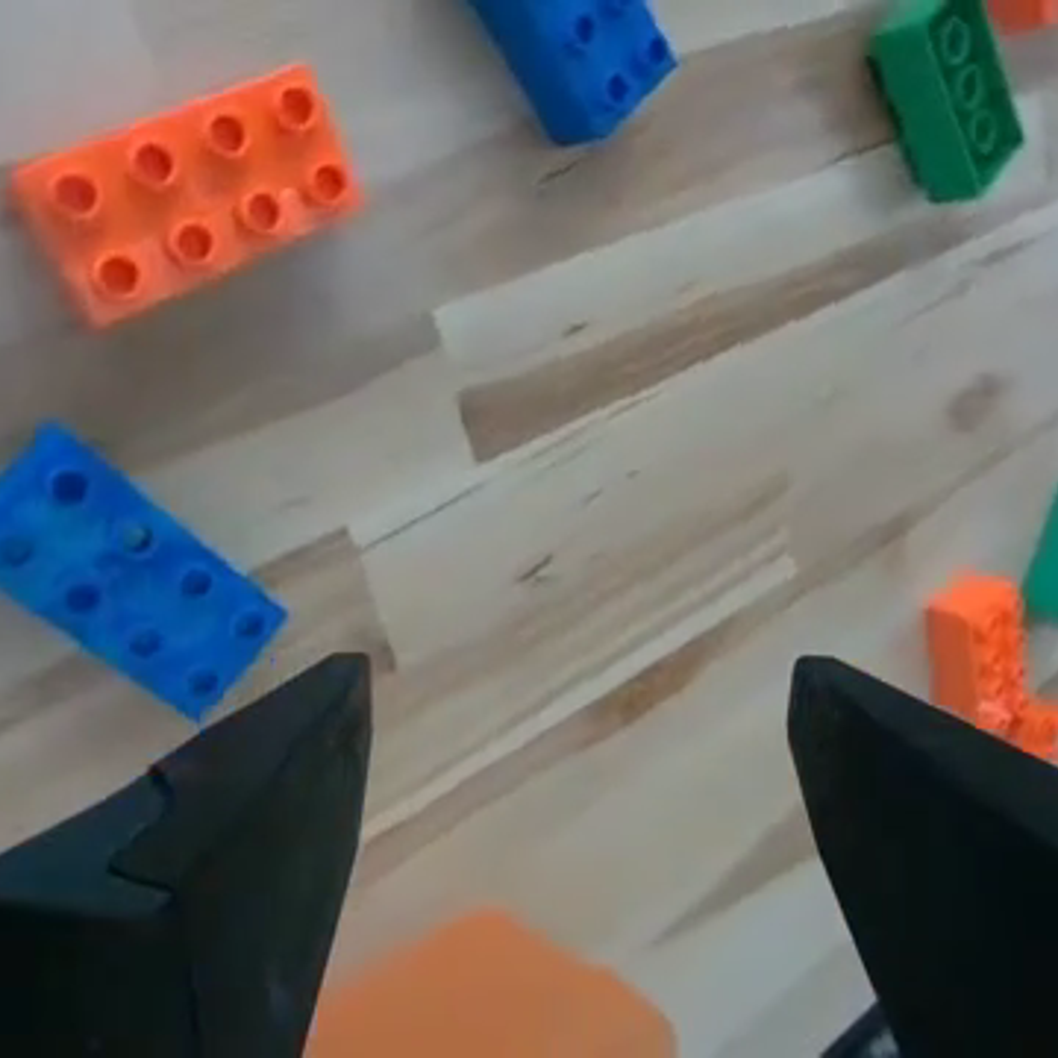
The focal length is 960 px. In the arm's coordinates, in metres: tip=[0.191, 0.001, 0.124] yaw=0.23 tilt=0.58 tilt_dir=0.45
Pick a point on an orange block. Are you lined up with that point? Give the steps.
Orange block: pixel (216, 180)
Spot straight below the gripper: (228, 500)
Offset right in the picture: about -0.005 m
Offset up in the picture: about 0.071 m
Picture right, in the arm's axes = (cos(yaw), sin(yaw)) = (cos(0.23), sin(0.23)) = (0.974, 0.228)
Picture up, in the arm's axes = (-sin(yaw), cos(yaw)) = (-0.228, 0.974)
Move = offset right * picture right + offset up * picture up = -0.005 * (0.974, 0.228) + 0.071 * (-0.228, 0.974) = (-0.021, 0.068) m
Target = tip + move = (0.191, 0.001) + (-0.021, 0.068) = (0.170, 0.069) m
Length of the move = sqrt((-0.021)^2 + 0.068^2) = 0.071 m
Lined up (within 0.02 m)? 0.071 >= 0.02, so no
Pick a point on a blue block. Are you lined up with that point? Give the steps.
Blue block: pixel (57, 533)
Spot straight below the gripper: (228, 500)
Offset right in the picture: about -0.041 m
Offset up in the picture: about 0.001 m
Picture right, in the arm's axes = (cos(yaw), sin(yaw)) = (cos(0.23), sin(0.23)) = (0.974, 0.228)
Picture up, in the arm's axes = (-sin(yaw), cos(yaw)) = (-0.228, 0.974)
Move = offset right * picture right + offset up * picture up = -0.041 * (0.974, 0.228) + 0.001 * (-0.228, 0.974) = (-0.040, -0.008) m
Target = tip + move = (0.191, 0.001) + (-0.040, -0.008) = (0.151, -0.007) m
Length of the move = sqrt((-0.040)^2 + (-0.008)^2) = 0.041 m
Lined up (within 0.02 m)? 0.041 >= 0.02, so no
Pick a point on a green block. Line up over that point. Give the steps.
Green block: pixel (938, 72)
Spot straight below the gripper: (228, 500)
Offset right in the picture: about 0.231 m
Offset up in the picture: about 0.121 m
Picture right, in the arm's axes = (cos(yaw), sin(yaw)) = (cos(0.23), sin(0.23)) = (0.974, 0.228)
Picture up, in the arm's axes = (-sin(yaw), cos(yaw)) = (-0.228, 0.974)
Move = offset right * picture right + offset up * picture up = 0.231 * (0.974, 0.228) + 0.121 * (-0.228, 0.974) = (0.197, 0.171) m
Target = tip + move = (0.191, 0.001) + (0.197, 0.171) = (0.388, 0.172) m
Length of the move = sqrt(0.197^2 + 0.171^2) = 0.261 m
Already lined up (within 0.02 m)? 0.261 >= 0.02, so no
